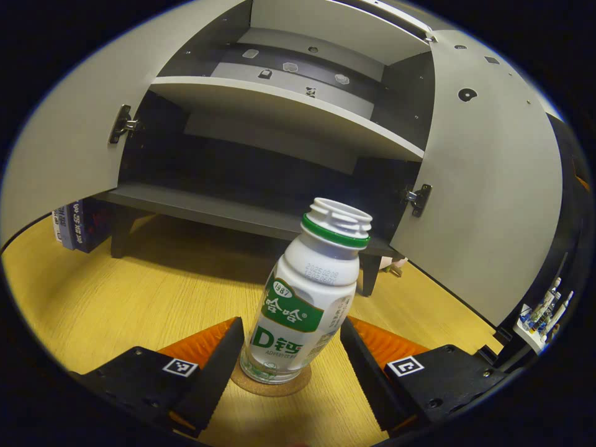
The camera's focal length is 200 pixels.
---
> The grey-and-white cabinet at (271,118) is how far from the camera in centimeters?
33.4 centimeters.
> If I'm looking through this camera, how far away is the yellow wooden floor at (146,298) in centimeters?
19.1 centimeters.
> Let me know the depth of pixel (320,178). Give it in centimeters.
50.7 centimeters.
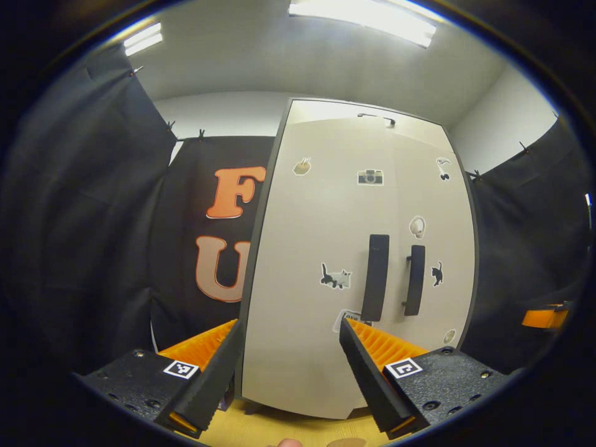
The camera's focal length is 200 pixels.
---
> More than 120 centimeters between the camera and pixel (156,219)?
No.
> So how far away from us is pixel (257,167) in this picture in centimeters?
97.0 centimeters.
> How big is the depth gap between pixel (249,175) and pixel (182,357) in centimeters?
88.1 centimeters.
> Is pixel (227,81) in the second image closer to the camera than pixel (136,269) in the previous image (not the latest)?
No.
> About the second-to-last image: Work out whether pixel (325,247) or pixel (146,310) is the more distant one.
Pixel (146,310).
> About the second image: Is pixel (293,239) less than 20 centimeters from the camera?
No.
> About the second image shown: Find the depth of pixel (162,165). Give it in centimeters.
86.9 centimeters.
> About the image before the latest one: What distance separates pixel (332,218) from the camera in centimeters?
9.7 centimeters.
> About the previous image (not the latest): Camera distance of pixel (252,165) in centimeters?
46.2 centimeters.
